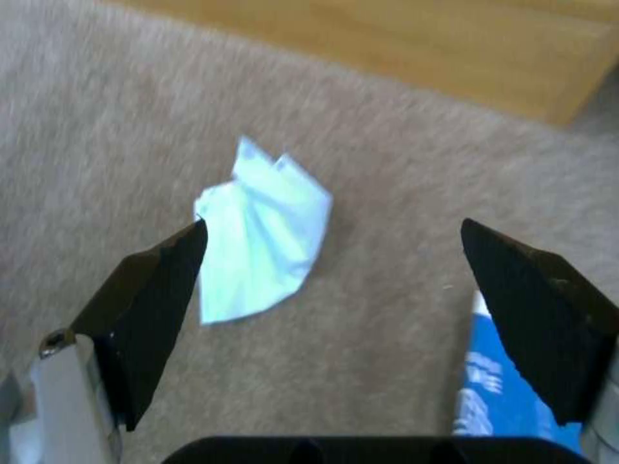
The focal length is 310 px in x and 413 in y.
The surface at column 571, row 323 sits 7.6 centimetres from the camera.
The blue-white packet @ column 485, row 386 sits 22.3 centimetres from the camera.
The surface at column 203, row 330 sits 26.8 centimetres from the camera.
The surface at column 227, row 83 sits 34.4 centimetres from the camera.
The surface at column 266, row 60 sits 34.9 centimetres from the camera.
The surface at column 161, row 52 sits 36.3 centimetres from the camera.
